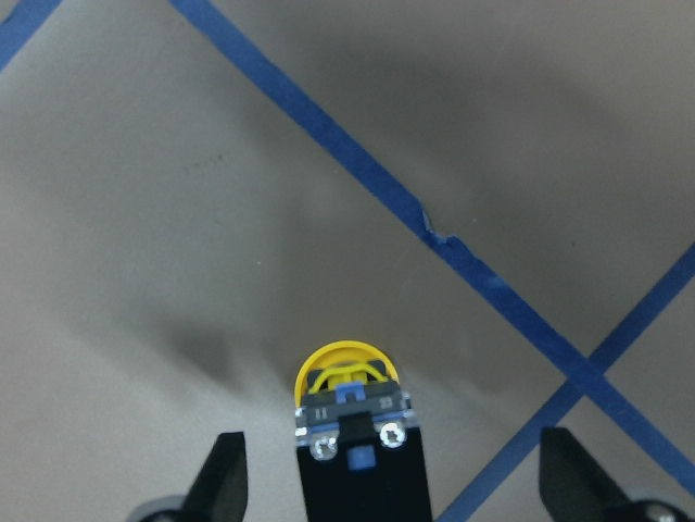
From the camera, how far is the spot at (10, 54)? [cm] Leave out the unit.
16.9
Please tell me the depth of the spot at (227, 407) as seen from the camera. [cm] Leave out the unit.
18.8
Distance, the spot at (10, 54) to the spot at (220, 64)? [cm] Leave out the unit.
7.0
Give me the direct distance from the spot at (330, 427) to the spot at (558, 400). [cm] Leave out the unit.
10.4
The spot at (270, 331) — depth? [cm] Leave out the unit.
18.7
